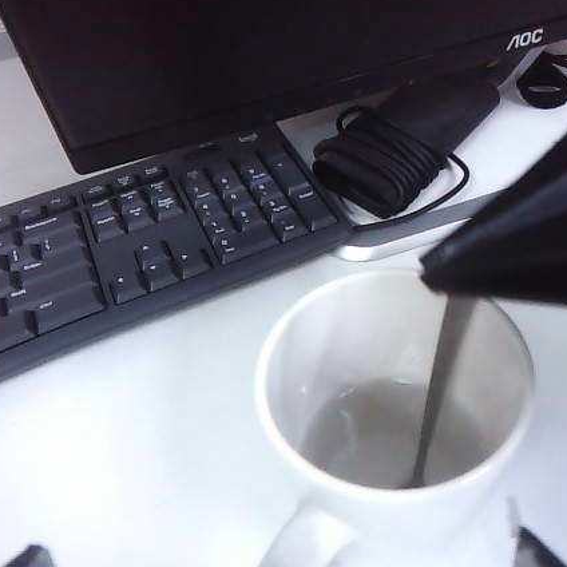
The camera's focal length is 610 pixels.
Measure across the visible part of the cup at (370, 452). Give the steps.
Actual size ≈ 6.3 cm
Endpoints: (272, 447), (506, 460)
Size in pixels = √((506 - 272)² + (460 - 447)²) = 234 px
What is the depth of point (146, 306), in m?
0.345
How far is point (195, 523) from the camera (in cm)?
28.2
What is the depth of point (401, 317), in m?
0.220
